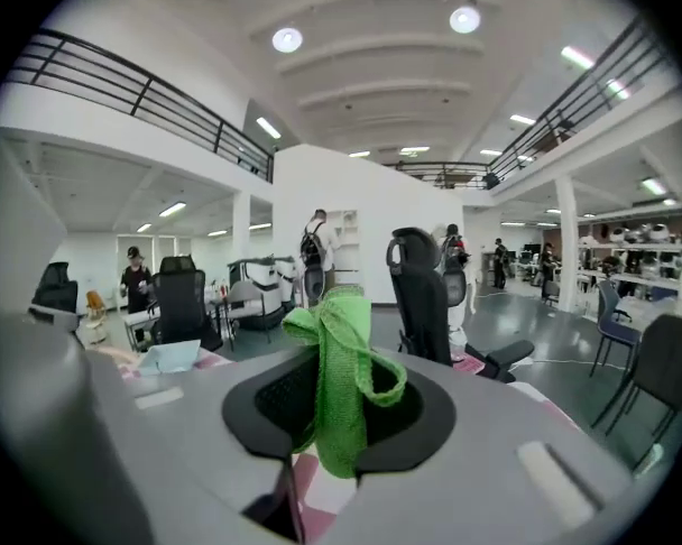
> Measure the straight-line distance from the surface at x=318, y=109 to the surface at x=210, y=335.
6.51 metres.
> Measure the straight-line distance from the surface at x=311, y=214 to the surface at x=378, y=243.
1.45 metres.
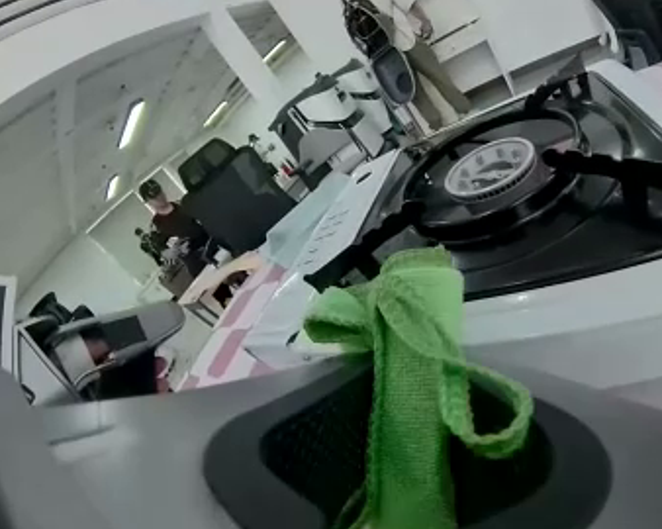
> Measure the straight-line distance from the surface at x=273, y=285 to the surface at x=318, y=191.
0.23 metres.
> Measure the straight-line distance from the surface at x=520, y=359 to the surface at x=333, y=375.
0.07 metres.
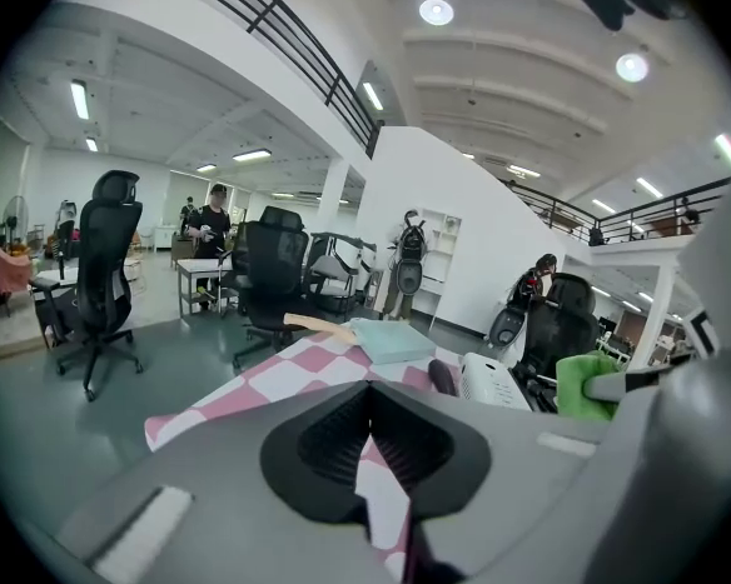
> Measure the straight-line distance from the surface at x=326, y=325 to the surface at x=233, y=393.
0.22 metres.
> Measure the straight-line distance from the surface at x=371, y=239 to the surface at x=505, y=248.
2.37 metres.
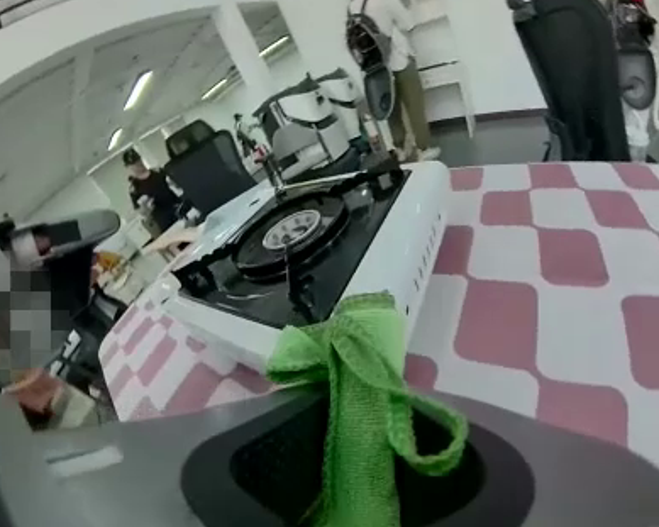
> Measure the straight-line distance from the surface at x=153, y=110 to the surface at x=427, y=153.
6.00 metres.
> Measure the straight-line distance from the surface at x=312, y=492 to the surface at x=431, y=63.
3.25 metres.
